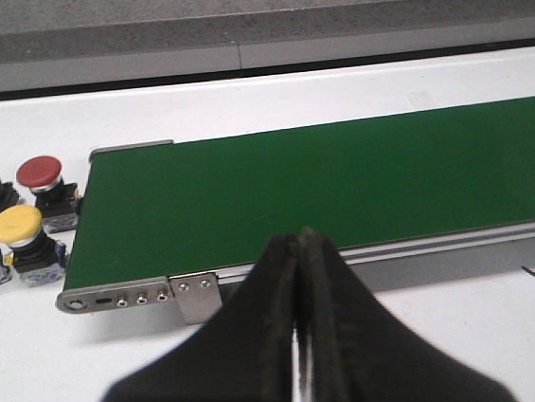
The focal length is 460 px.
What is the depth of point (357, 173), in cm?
41.5
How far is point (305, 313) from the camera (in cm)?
10.5
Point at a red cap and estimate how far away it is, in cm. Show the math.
Location: (38, 172)
Edges: (17, 171), (60, 171)
Apparent size = 60 − 17 = 43 px
True size ≈ 3.7 cm
Depth = focal length × true size / apparent size = 460 × 3.7 / 43 = 39.6 cm
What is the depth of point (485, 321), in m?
0.384
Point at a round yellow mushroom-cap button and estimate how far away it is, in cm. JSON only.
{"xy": [17, 224], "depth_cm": 37.6}
